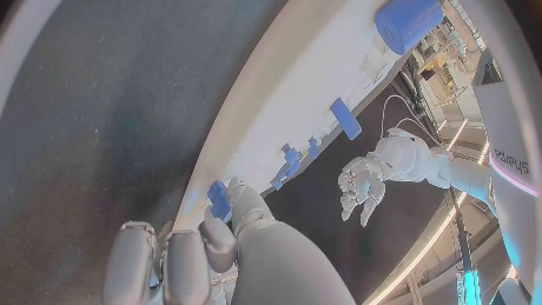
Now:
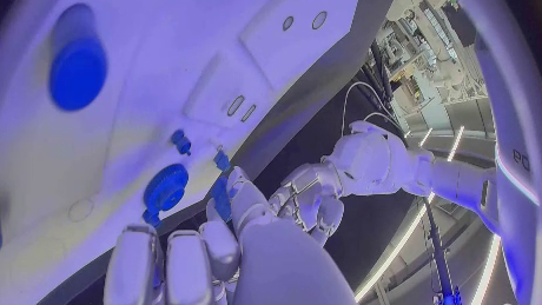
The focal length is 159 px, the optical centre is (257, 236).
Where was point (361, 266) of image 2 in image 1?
[392, 256]
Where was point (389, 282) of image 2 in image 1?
[422, 277]
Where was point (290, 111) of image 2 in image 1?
hidden
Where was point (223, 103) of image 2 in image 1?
[328, 127]
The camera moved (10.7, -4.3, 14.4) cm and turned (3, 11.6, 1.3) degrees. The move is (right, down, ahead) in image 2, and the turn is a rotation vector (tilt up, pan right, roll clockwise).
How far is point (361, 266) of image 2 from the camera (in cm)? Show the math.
Same point in image 1: (392, 256)
Lens distortion: too large to triangulate
Estimated depth: about 117.4 cm
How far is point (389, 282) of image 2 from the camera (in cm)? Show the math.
Same point in image 1: (422, 277)
Lens distortion: too large to triangulate
Estimated depth: about 238.4 cm
